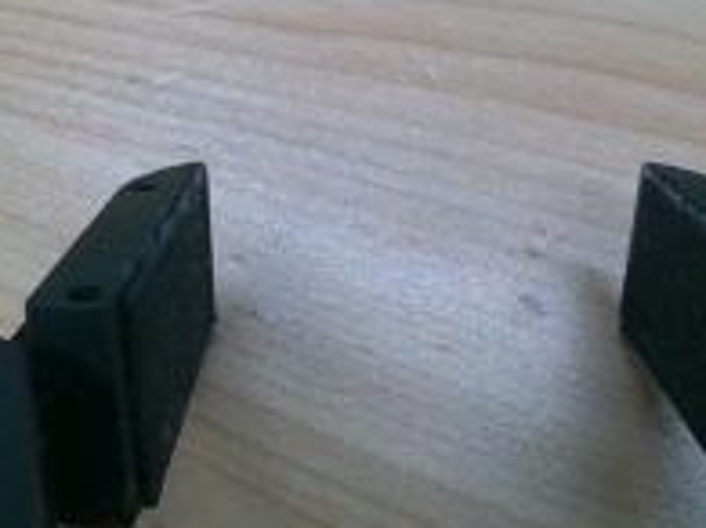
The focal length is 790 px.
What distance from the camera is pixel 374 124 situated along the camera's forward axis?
121 millimetres

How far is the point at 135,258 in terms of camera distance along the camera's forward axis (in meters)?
0.07

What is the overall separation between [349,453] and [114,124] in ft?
0.20

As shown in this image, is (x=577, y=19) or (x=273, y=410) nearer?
(x=273, y=410)

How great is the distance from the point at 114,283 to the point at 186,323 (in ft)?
0.06

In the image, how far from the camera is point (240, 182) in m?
0.12

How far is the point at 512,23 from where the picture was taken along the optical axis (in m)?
0.13

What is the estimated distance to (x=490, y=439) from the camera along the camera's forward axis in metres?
0.10

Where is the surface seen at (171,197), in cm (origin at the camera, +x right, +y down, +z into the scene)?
(-1.9, -0.7, 8.2)

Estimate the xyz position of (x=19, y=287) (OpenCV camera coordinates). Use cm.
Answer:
(-4.7, 0.3, 11.1)

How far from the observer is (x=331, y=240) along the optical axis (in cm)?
11.3

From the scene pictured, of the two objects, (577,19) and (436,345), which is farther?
(577,19)

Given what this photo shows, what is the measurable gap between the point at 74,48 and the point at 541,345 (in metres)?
0.09

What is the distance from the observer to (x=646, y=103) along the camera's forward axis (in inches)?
4.81

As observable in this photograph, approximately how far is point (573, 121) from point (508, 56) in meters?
0.02

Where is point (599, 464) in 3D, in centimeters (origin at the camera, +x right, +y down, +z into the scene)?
(3.0, 2.5, 10.0)

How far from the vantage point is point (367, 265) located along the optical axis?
111 millimetres

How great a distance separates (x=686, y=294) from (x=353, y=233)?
0.05 m

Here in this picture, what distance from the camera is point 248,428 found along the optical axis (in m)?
0.10

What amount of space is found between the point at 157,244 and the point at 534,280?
57 millimetres
